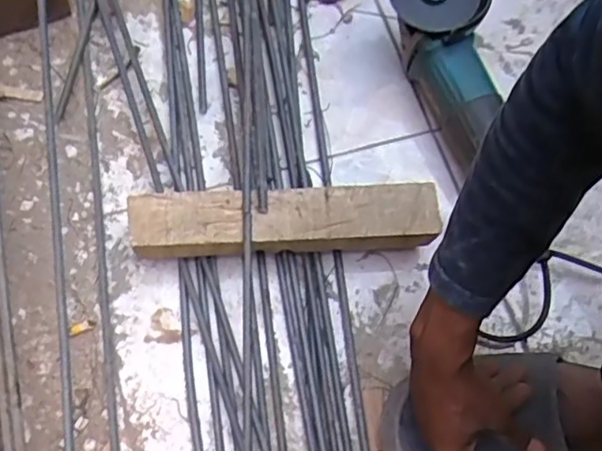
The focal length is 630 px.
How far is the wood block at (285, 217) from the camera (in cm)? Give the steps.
Edges: (128, 226), (440, 215)
Actual size ≈ 30.1 cm
Size in pixels = √((440 - 128)² + (226 - 215)²) = 312 px
Depth = focal length · actual size / size in pixels = 630 · 30.1 / 312 = 60.8 cm
